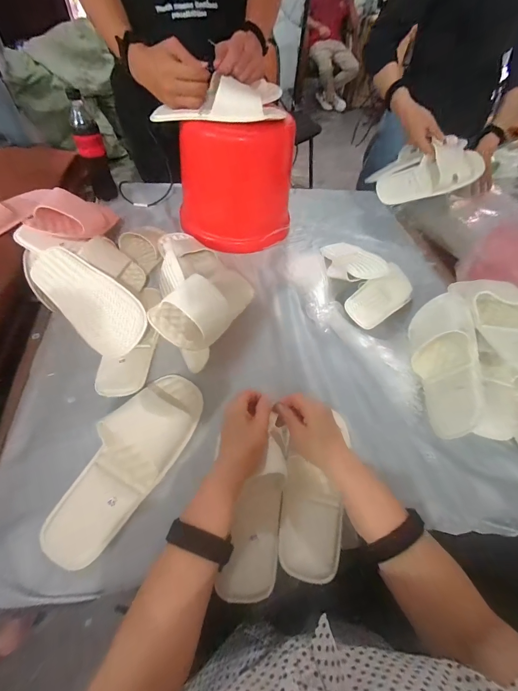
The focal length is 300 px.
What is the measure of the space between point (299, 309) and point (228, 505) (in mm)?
407

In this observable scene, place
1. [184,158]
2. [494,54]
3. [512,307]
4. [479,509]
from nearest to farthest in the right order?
[479,509] → [512,307] → [184,158] → [494,54]

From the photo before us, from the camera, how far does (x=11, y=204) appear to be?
1.846ft

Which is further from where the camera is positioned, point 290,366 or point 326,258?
point 326,258

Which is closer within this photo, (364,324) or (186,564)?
(186,564)

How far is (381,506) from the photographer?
341 millimetres

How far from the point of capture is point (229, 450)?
372 mm

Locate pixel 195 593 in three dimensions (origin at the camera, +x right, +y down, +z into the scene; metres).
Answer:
(-0.062, 0.243, 0.296)

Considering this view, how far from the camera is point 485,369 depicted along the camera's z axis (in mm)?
507

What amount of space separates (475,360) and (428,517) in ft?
0.806

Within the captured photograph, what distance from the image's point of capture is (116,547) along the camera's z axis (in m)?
0.380

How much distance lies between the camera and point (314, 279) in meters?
0.691

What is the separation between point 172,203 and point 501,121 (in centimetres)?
109.2

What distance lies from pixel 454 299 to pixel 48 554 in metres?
0.708

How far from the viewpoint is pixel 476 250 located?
644 mm

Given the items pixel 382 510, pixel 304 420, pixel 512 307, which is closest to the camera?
pixel 382 510

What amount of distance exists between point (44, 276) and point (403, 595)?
65.8 cm

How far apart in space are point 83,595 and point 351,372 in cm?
48.8

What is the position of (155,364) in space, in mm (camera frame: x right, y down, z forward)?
(-183, 34, 534)

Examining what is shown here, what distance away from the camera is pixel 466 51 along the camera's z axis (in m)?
0.944

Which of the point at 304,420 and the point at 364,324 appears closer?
the point at 304,420

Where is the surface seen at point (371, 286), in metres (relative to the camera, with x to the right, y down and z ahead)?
(0.234, -0.123, 0.628)

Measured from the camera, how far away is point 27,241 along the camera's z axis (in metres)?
0.544
